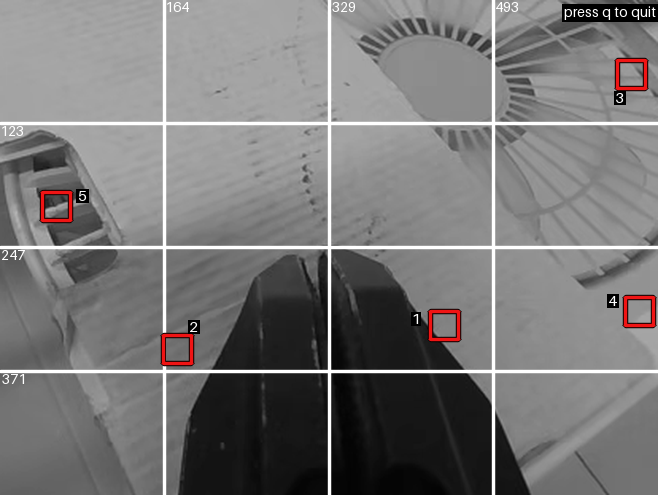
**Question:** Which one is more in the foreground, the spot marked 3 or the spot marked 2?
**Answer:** the spot marked 2

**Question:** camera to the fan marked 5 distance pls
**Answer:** approx. 10.7 cm

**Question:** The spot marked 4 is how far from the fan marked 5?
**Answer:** approx. 10.5 cm

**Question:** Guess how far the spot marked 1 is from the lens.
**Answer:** approx. 10.6 cm

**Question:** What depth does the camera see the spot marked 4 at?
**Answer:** approx. 11.8 cm

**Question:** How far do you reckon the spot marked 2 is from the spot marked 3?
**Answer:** approx. 12.9 cm

